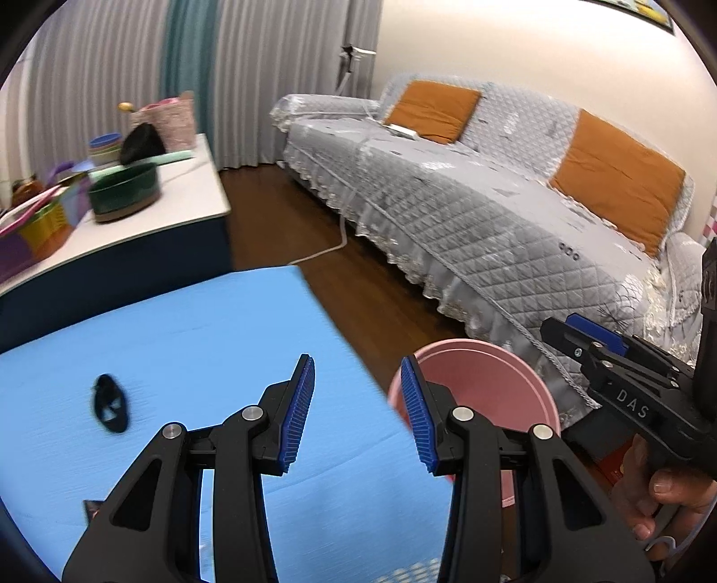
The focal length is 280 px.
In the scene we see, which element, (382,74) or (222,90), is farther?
(382,74)

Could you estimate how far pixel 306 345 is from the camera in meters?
0.306

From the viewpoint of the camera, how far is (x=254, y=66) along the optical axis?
140.9cm

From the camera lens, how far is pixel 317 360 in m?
0.292

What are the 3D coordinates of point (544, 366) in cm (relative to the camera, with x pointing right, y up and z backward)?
(42.2, -16.8, -50.8)

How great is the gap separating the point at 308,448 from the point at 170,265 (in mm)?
302

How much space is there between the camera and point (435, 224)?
706 mm

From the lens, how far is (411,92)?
129.7cm

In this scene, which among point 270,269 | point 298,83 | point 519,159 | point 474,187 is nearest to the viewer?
point 270,269

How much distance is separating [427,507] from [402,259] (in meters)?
0.747

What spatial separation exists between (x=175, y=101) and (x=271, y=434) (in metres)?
0.945

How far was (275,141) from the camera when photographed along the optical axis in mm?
1918

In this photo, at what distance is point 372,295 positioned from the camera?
897 millimetres

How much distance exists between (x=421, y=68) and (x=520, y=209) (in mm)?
1642

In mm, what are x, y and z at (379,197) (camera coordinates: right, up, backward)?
(69, 314, -875)

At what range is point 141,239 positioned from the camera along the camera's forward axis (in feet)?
0.905

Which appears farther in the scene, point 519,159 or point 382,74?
point 382,74

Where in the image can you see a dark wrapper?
(92,509)
